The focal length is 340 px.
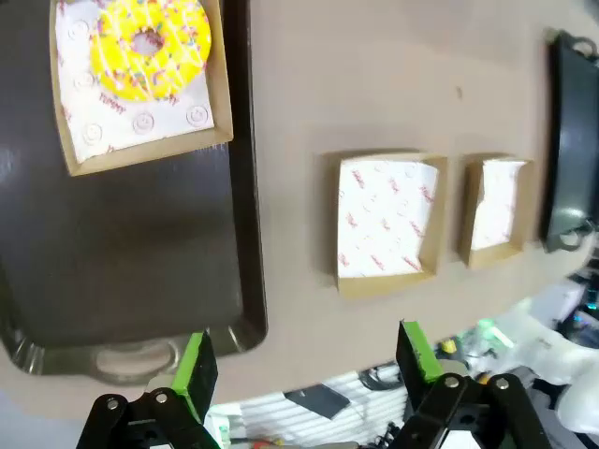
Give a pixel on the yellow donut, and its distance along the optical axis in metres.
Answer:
[148,48], 0.206 metres

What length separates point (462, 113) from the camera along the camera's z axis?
1.181 feet

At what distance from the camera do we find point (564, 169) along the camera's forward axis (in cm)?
46.4

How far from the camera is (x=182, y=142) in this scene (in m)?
0.250

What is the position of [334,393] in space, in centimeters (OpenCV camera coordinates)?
(7.3, 33.0, 62.5)

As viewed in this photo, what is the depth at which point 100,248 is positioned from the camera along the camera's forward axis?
0.886 feet

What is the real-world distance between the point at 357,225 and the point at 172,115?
0.212 metres

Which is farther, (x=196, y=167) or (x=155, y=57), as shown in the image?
(x=196, y=167)

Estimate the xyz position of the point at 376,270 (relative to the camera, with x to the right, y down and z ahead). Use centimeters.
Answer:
(9.0, 4.8, 38.2)

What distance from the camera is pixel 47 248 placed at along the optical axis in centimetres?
25.2

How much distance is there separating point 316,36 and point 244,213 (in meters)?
0.178

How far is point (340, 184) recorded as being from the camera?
1.048 feet

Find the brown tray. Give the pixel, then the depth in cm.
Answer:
[123, 253], 27.9 cm

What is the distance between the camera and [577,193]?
1.656ft

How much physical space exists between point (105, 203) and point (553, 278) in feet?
2.530

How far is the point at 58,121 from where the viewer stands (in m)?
0.199

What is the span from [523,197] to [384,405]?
573mm

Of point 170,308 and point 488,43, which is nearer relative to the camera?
point 170,308

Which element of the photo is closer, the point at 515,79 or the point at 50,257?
the point at 50,257
